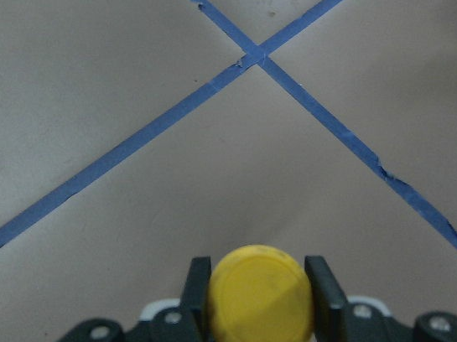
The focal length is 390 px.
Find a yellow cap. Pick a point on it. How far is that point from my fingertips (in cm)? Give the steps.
Where the fingertips would meet: at (256, 281), depth: about 16.0 cm
Yellow cap: at (258, 292), depth: about 12.8 cm
Ahead = object depth - fingertip depth = 12.8 - 16.0 = -3.2 cm
Right of the fingertips: about -0.2 cm
Down from the fingertips: about -0.8 cm
Straight-line distance = sqrt(ahead^2 + right^2 + down^2) = sqrt((-3.2)^2 + (-0.2)^2 + (-0.8)^2) = 3.3 cm
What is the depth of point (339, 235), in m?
0.219
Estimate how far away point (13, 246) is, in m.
0.212
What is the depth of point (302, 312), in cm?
12.6
